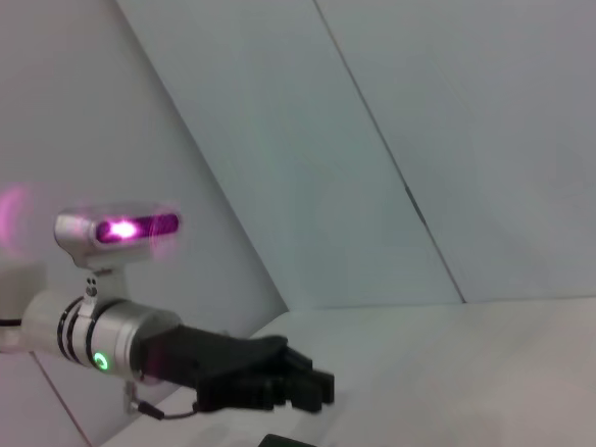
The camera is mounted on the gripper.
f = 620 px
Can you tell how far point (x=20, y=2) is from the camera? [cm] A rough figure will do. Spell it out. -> Seventy-nine centimetres
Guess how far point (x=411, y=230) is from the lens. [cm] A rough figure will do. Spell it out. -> Sixty-eight centimetres
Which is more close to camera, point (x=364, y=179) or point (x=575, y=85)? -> Point (x=575, y=85)
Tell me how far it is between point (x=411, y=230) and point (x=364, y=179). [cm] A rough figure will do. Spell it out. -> Eight centimetres
